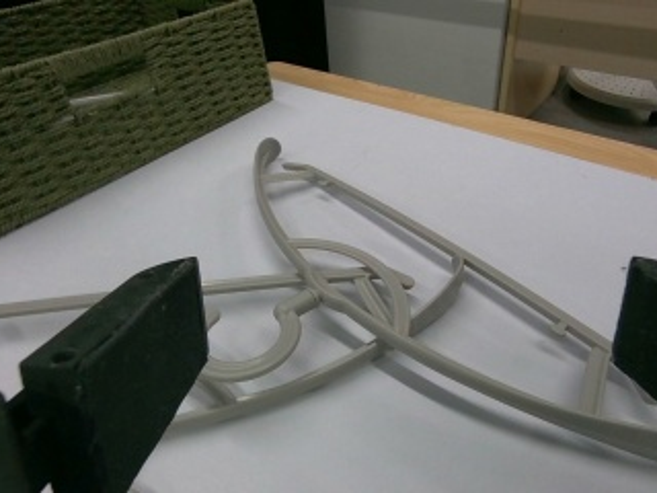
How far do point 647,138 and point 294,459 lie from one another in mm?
1766

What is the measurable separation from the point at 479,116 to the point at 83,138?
423mm

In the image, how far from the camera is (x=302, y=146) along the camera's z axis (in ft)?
1.570

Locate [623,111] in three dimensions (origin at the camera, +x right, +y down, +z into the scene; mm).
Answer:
(1148, -525, 1632)

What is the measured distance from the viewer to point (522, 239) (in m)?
0.329

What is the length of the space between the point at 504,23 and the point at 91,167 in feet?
4.271

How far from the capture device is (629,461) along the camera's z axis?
202 mm

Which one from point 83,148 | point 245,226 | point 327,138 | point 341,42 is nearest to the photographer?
point 245,226

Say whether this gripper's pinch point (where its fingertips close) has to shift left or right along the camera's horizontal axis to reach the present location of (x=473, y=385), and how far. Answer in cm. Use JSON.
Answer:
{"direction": "right", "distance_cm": 5.6}

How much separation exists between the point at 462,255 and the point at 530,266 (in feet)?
0.166

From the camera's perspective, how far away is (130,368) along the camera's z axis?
0.228 feet

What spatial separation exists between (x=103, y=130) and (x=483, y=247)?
1.205 feet

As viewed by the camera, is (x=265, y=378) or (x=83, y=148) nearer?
(x=265, y=378)

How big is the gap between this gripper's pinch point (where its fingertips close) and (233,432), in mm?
177

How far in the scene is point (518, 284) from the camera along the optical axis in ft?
0.930

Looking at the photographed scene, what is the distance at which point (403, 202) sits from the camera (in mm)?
382

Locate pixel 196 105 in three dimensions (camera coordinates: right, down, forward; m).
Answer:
(-0.144, -0.155, 0.505)

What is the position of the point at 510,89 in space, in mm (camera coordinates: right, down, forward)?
(608, -525, 1436)

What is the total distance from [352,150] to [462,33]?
1.186 meters

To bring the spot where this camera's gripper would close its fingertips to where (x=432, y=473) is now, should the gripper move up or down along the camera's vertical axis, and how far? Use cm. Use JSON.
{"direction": "down", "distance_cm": 10.4}

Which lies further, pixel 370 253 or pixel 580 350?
pixel 370 253

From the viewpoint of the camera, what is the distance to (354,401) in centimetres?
24.7

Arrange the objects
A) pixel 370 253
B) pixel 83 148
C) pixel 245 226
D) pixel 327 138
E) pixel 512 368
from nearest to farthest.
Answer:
pixel 512 368
pixel 370 253
pixel 245 226
pixel 83 148
pixel 327 138

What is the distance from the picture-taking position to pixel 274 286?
305 mm

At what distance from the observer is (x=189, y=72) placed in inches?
19.17

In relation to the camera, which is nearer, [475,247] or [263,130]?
[475,247]

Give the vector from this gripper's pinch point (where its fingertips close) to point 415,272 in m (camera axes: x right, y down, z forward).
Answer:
(0.044, 0.012, 0.207)
